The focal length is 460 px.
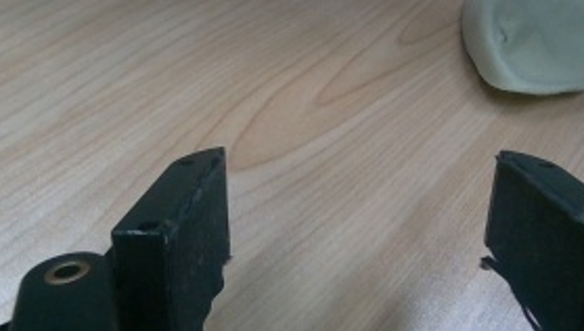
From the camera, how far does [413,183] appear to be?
0.140 m

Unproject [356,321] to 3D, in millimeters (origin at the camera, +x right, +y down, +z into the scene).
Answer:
(17, 40, 114)

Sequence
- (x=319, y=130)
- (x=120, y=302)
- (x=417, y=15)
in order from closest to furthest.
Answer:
(x=120, y=302), (x=319, y=130), (x=417, y=15)

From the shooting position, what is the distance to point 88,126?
13.7cm

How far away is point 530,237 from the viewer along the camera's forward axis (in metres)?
0.081

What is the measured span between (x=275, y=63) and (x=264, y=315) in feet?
0.288

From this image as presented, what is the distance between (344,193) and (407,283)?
0.031m

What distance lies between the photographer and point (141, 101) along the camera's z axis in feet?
0.472

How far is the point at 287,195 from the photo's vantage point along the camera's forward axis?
5.20 inches

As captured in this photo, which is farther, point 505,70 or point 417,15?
point 417,15

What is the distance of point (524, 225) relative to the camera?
0.272 feet

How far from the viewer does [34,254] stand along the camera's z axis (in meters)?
0.114

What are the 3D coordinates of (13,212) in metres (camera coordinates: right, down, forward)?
(-0.070, 0.012, 0.119)

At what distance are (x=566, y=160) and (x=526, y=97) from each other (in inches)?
1.17

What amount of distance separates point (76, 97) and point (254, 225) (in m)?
0.068

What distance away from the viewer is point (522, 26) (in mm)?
183

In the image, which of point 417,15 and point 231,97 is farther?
point 417,15

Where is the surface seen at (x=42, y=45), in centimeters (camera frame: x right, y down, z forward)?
(-8.0, -3.9, 15.2)

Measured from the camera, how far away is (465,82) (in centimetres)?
17.0

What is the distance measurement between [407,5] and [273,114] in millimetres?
88

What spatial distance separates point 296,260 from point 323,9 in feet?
0.354

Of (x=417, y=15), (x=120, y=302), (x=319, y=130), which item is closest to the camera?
(x=120, y=302)
